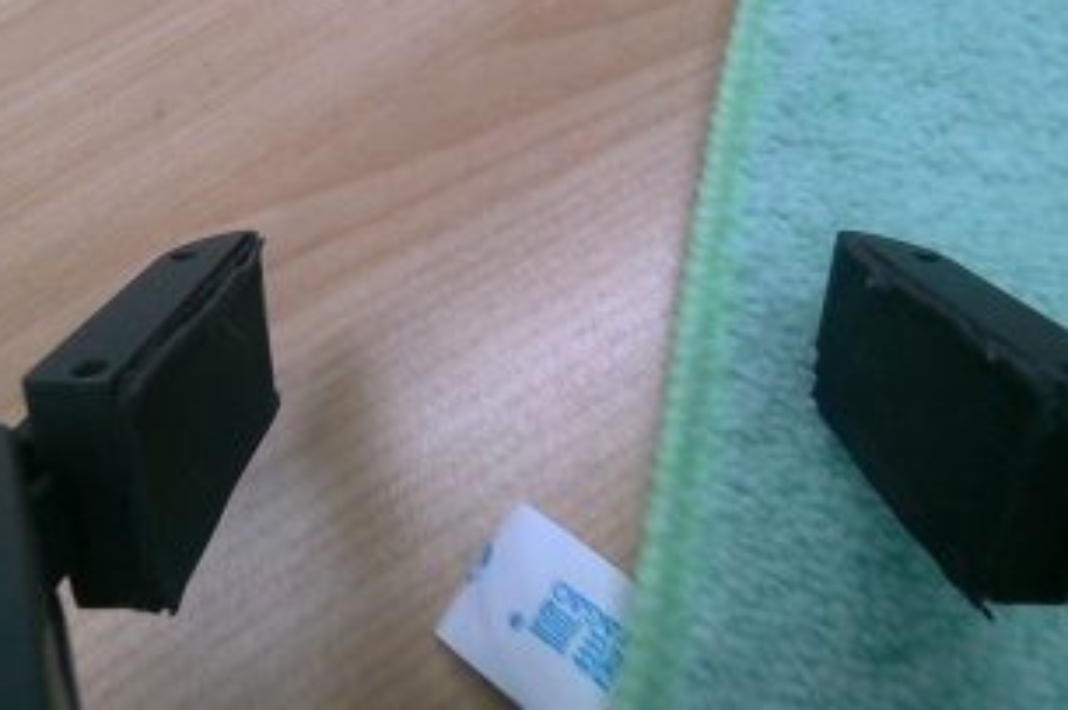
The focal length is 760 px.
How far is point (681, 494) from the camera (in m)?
0.10
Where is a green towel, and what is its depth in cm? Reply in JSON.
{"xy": [978, 89], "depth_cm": 11.8}
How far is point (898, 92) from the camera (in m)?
0.12
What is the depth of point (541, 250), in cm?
11.7
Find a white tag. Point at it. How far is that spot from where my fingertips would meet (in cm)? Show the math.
Where the fingertips would meet: at (565, 304), depth ≈ 11.2 cm
White tag: at (530, 627), depth ≈ 9.8 cm
Ahead = object depth − fingertip depth = 9.8 − 11.2 = -1.4 cm
Right of the fingertips ≈ -0.6 cm
Down from the fingertips ≈ 4.2 cm
Total distance = √(ahead² + right² + down²) = √((-1.4)² + (-0.6)² + 4.2²) = 4.5 cm
